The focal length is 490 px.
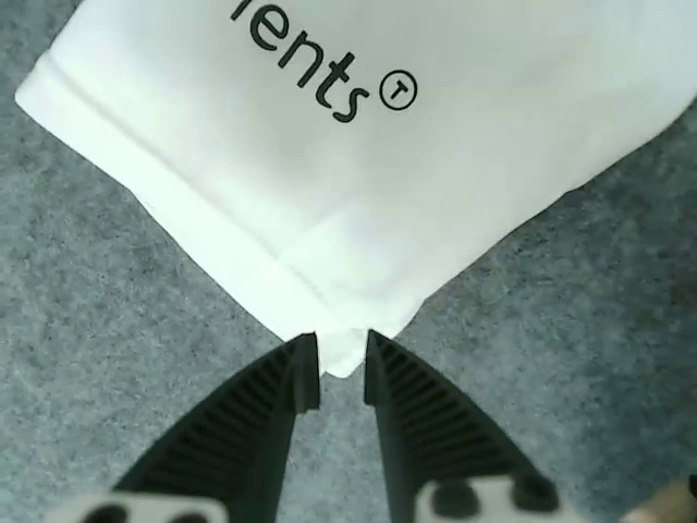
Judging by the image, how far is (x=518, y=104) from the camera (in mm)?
161

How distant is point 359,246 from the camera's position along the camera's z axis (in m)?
0.180

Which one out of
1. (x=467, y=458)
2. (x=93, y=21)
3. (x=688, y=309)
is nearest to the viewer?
(x=467, y=458)

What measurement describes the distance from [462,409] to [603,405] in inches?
4.97

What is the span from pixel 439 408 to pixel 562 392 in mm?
117

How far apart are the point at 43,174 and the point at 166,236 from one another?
48 millimetres

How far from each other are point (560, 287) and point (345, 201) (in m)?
0.085

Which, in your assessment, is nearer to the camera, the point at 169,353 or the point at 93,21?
the point at 93,21

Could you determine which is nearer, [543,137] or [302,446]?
[543,137]

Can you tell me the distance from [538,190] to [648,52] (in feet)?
0.171

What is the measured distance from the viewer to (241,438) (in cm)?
9.3

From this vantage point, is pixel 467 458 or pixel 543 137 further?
pixel 543 137

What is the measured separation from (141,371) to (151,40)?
126 mm

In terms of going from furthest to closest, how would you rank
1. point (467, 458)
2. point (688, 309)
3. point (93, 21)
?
1. point (688, 309)
2. point (93, 21)
3. point (467, 458)

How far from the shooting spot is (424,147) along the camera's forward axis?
0.167 metres

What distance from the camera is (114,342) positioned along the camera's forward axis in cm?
19.8

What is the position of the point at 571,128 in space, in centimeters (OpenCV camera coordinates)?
(7.4, -4.4, 16.3)

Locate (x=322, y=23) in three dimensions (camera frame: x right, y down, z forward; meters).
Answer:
(-0.008, -0.076, 0.157)

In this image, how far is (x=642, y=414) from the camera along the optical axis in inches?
7.69

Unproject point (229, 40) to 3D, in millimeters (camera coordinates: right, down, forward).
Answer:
(-38, -72, 160)

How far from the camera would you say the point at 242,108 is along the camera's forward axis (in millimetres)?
167

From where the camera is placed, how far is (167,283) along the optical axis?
0.619ft

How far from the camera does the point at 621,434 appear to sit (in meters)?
0.198
